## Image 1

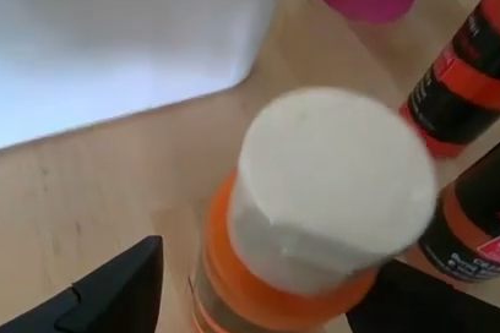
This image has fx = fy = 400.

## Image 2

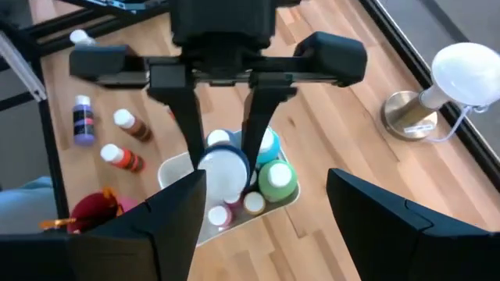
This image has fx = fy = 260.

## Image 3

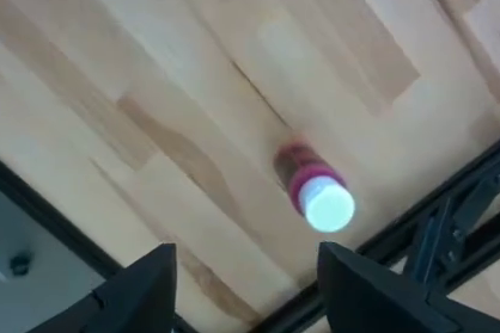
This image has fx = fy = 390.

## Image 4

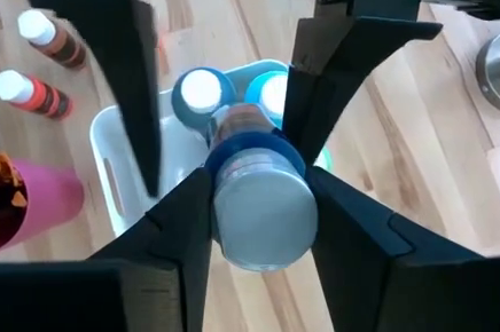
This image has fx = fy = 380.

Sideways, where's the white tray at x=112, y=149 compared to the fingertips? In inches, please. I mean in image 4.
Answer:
5.1 in to the left
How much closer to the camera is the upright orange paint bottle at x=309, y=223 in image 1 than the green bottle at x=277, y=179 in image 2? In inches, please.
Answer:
9.9 in
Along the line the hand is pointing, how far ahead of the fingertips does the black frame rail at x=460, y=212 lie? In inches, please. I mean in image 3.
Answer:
Roughly 6.3 in
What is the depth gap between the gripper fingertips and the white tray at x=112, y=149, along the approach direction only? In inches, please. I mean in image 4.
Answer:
Roughly 9.7 in
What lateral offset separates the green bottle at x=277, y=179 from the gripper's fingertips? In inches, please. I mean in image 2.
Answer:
0.9 in to the right
